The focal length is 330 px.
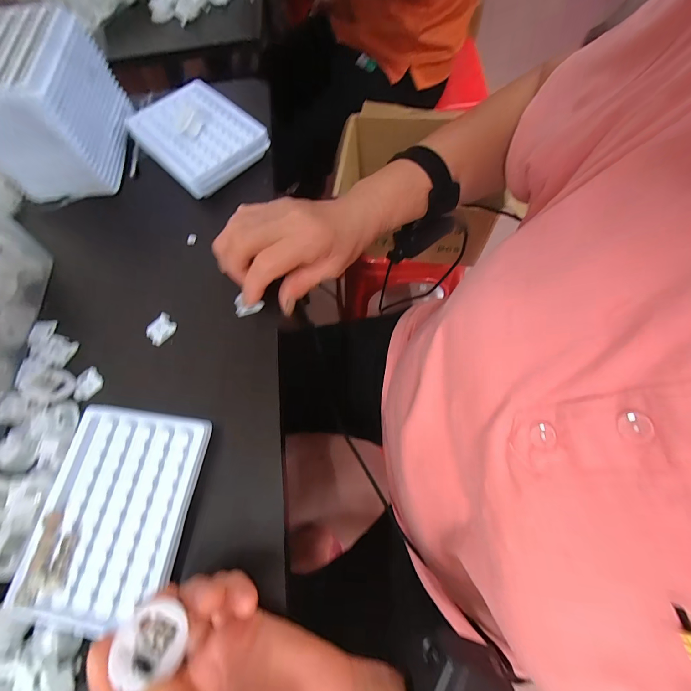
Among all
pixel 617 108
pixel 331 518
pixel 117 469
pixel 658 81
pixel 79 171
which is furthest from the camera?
pixel 331 518

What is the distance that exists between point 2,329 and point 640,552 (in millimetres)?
445

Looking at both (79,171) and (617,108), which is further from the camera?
(79,171)

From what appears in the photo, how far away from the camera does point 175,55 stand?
46.2cm

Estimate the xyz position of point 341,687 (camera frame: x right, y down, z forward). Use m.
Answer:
(-0.002, 0.183, 0.177)

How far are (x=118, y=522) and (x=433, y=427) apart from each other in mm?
228

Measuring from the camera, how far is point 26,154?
311 mm

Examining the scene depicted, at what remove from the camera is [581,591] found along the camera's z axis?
0.150m

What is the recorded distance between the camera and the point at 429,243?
1.267 feet

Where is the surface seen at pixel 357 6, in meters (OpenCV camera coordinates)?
(0.020, -0.565, 0.549)

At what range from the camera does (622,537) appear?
0.142 metres

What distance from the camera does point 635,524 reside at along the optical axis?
0.139 m

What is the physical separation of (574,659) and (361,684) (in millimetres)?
111

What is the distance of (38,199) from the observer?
13.85 inches

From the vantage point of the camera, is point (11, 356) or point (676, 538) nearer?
point (676, 538)

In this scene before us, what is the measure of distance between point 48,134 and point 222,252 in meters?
0.201

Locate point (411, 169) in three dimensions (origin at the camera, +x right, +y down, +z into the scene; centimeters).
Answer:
(6.2, -16.6, 31.1)

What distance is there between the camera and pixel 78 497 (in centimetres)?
23.3

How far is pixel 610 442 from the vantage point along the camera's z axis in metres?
0.149

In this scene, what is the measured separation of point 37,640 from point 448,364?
0.312m

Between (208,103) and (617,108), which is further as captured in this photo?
(208,103)

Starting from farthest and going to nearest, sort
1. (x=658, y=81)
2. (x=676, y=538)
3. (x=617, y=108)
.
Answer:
(x=617, y=108), (x=658, y=81), (x=676, y=538)

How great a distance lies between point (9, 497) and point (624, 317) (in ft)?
1.302
